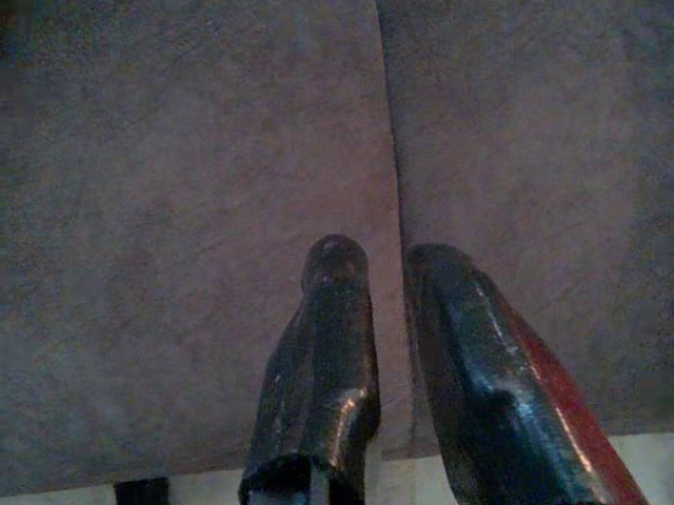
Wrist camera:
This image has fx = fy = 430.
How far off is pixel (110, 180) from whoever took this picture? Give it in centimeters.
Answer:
roughly 24 cm
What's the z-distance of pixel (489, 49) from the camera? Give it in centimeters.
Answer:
roughly 28 cm
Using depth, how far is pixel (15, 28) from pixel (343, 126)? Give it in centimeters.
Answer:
roughly 23 cm
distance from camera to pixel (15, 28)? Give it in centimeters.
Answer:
roughly 28 cm
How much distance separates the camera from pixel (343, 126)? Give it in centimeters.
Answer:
roughly 27 cm
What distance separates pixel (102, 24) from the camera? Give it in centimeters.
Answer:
roughly 28 cm
